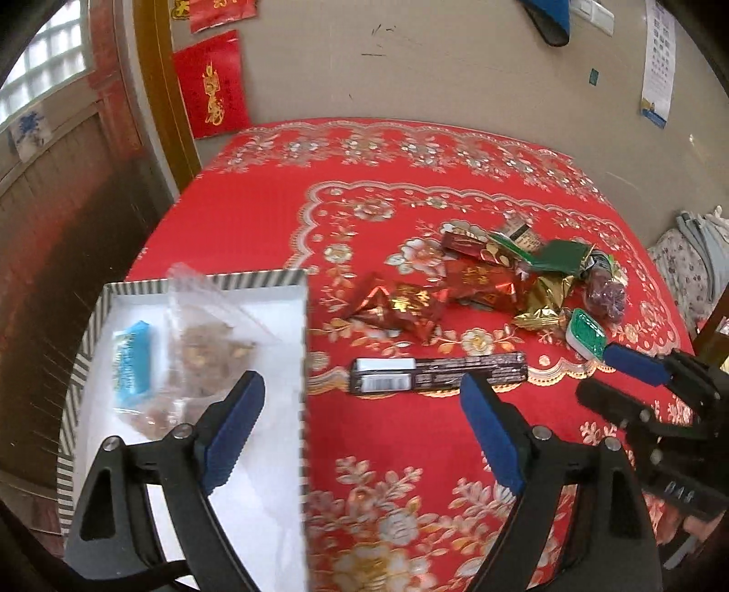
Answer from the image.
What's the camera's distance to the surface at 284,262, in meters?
0.263 meters or so.
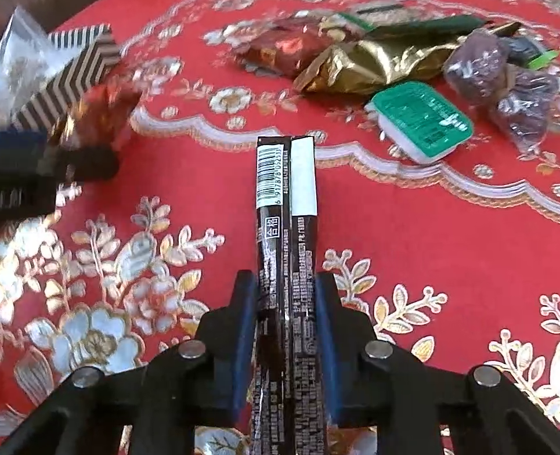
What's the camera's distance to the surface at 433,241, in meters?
0.151 meters or so.
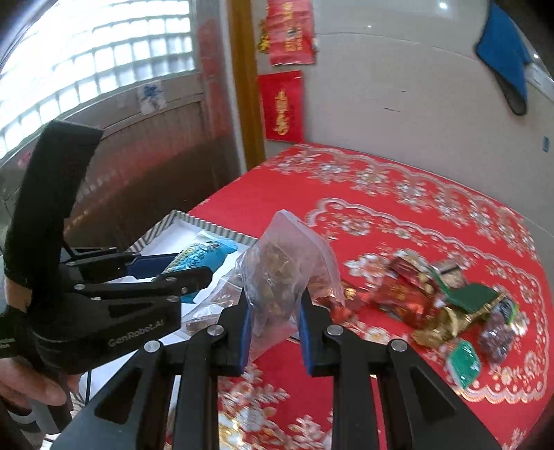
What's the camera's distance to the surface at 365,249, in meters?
0.295 meters or so.
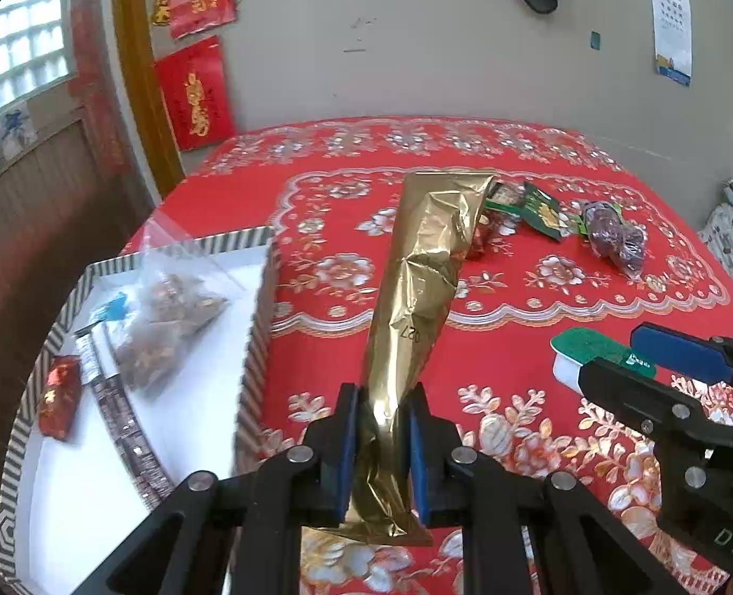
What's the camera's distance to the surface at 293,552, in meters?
0.048 meters or so.
